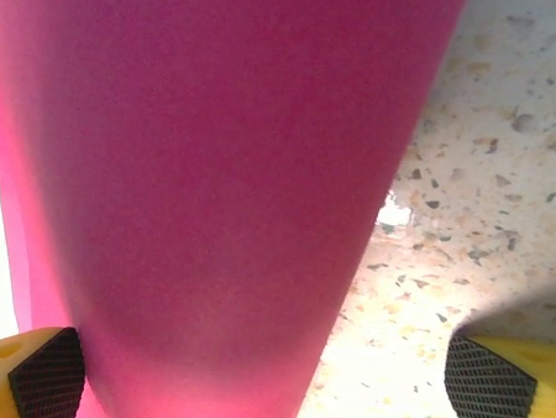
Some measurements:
What left-right and up-down translation of the end effector aligns it with the pink sheet located at (209, 47), leaving depth alone? Report lengths in inches. Round it. left 0, up 2
